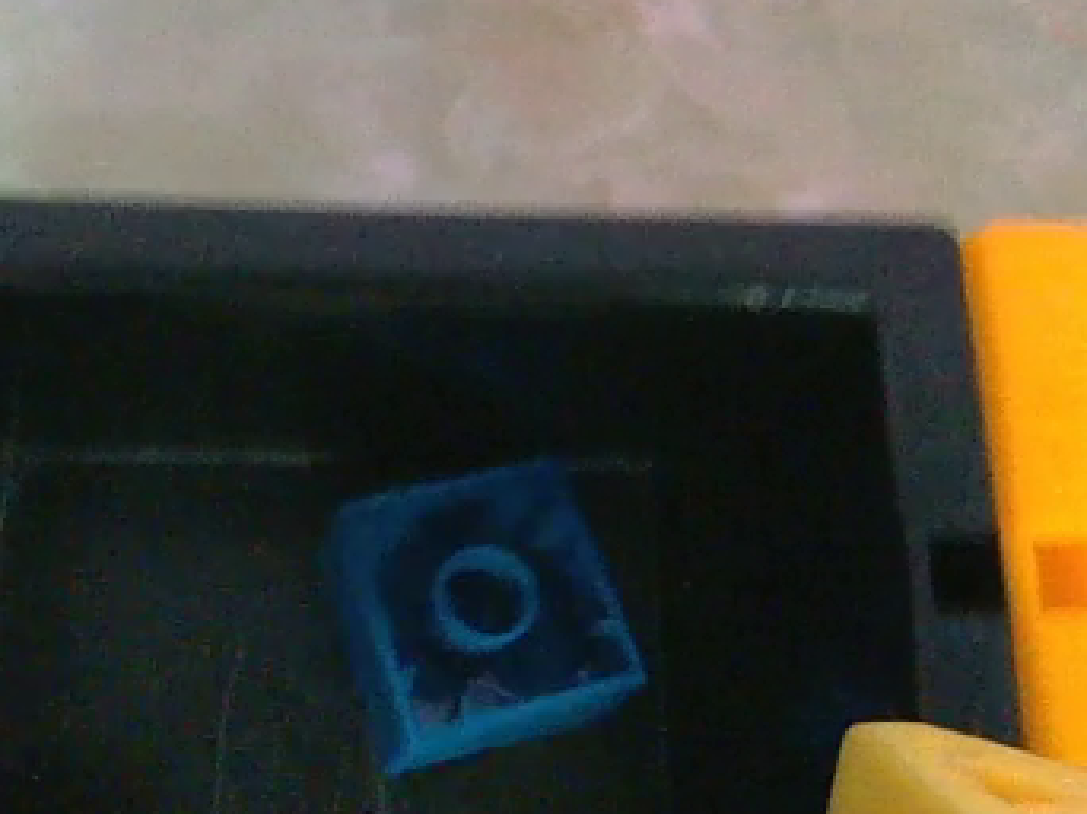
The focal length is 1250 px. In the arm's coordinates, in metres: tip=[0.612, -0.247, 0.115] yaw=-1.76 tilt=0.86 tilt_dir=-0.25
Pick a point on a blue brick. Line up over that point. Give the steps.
Blue brick: at (484, 608)
Going straight down, the gripper lands at: (345, 731)
Offset right in the image ~ 0.017 m
Offset up in the image ~ 0.016 m
Image right, in the arm's axes = (cos(yaw), sin(yaw)) = (cos(-1.76), sin(-1.76)) = (-0.188, -0.982)
Image up, in the arm's axes = (-sin(yaw), cos(yaw)) = (0.982, -0.188)
Move = offset right * image right + offset up * image up = 0.017 * (-0.188, -0.982) + 0.016 * (0.982, -0.188) = (0.013, -0.020) m
Target = tip + move = (0.612, -0.247) + (0.013, -0.020) = (0.625, -0.267) m
Length of the move = sqrt(0.013**2 + (-0.020)**2) = 0.024 m
Lined up to begin with (within 0.02 m)? 0.024 >= 0.02, so no
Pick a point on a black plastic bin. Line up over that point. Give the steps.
Black plastic bin: at (313, 246)
Going straight down, the gripper lands at: (345, 731)
Offset right in the image ~ -0.007 m
Offset up in the image ~ 0.041 m
Image right, in the arm's axes = (cos(yaw), sin(yaw)) = (cos(-1.76), sin(-1.76)) = (-0.188, -0.982)
Image up, in the arm's axes = (-sin(yaw), cos(yaw)) = (0.982, -0.188)
Move = offset right * image right + offset up * image up = -0.007 * (-0.188, -0.982) + 0.041 * (0.982, -0.188) = (0.042, -0.001) m
Target = tip + move = (0.612, -0.247) + (0.042, -0.001) = (0.654, -0.248) m
Length of the move = sqrt(0.042**2 + (-0.001)**2) = 0.042 m
Lined up to begin with (within 0.02 m)? 0.042 >= 0.02, so no
